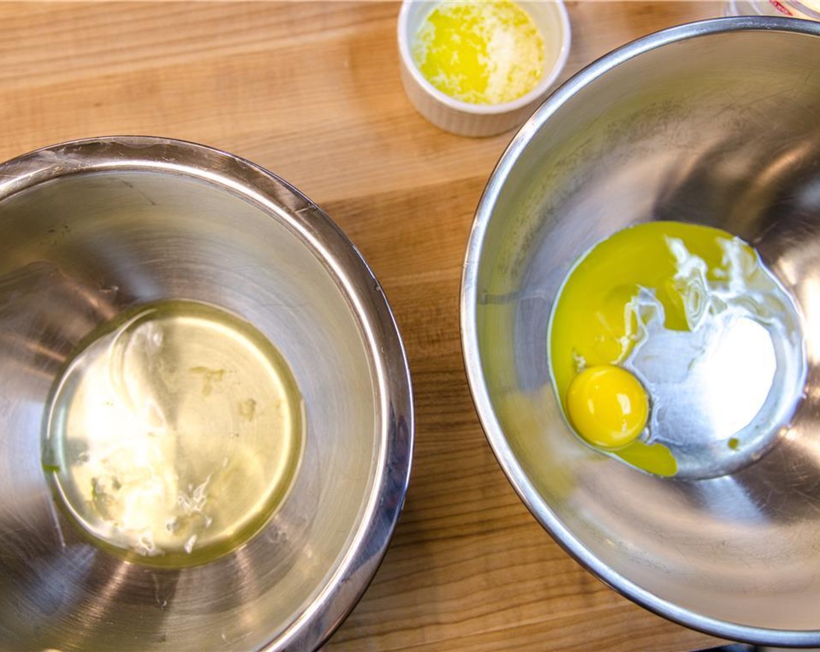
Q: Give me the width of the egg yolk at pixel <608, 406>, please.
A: around 3.9 cm
